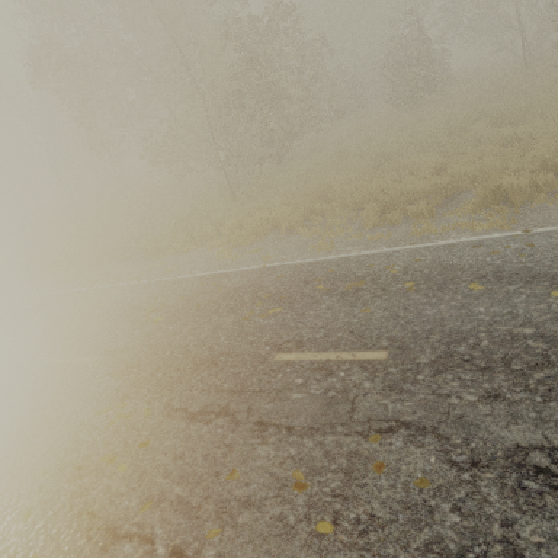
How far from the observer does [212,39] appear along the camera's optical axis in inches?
664

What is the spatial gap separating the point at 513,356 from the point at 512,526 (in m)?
2.06

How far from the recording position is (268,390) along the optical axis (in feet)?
19.6

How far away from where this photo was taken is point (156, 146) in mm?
22075

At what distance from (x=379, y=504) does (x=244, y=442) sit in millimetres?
1612

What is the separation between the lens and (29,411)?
701cm

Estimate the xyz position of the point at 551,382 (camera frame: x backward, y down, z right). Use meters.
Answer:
(-4.98, 0.99, 2.57)

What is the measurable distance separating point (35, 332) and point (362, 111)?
972 inches

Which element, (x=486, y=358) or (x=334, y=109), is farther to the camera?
(x=334, y=109)

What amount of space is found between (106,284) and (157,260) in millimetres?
1662

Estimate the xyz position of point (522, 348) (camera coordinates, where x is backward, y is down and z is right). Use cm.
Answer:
(-554, 73, 258)

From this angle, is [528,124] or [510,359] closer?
[510,359]

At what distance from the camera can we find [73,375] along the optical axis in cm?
771

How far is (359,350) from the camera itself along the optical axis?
6.25 meters

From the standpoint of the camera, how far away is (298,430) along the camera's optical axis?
5.21m

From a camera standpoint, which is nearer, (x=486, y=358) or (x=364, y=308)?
(x=486, y=358)

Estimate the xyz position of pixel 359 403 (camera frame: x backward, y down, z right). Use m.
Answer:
(-5.37, 1.35, 0.84)

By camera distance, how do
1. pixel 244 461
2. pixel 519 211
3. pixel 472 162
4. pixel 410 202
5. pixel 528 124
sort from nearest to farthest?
pixel 244 461
pixel 519 211
pixel 410 202
pixel 472 162
pixel 528 124

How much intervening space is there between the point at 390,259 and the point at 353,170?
22.6 feet

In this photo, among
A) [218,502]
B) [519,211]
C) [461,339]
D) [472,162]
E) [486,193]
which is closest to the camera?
[218,502]

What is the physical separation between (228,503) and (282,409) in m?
1.31

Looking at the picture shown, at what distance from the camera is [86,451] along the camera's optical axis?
5809 millimetres

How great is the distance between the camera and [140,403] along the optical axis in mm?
6443
